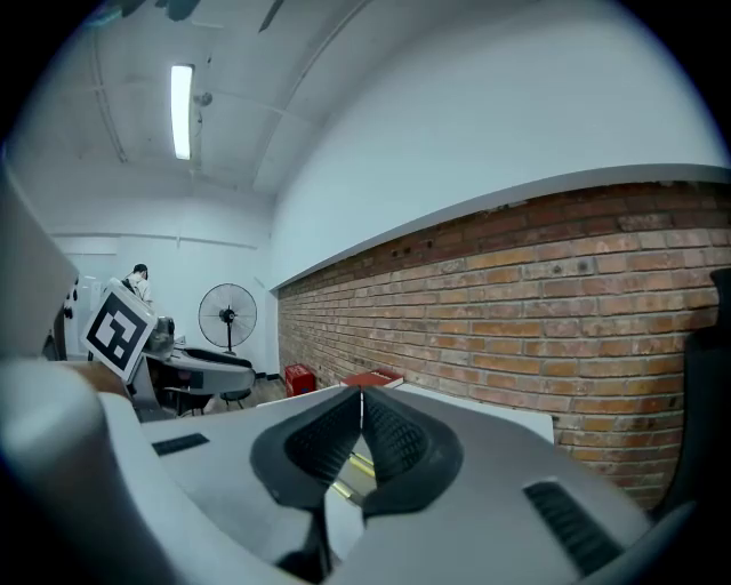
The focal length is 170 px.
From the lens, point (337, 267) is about 121 cm away.
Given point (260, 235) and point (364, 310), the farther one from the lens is point (260, 235).
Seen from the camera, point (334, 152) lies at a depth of 107 cm.
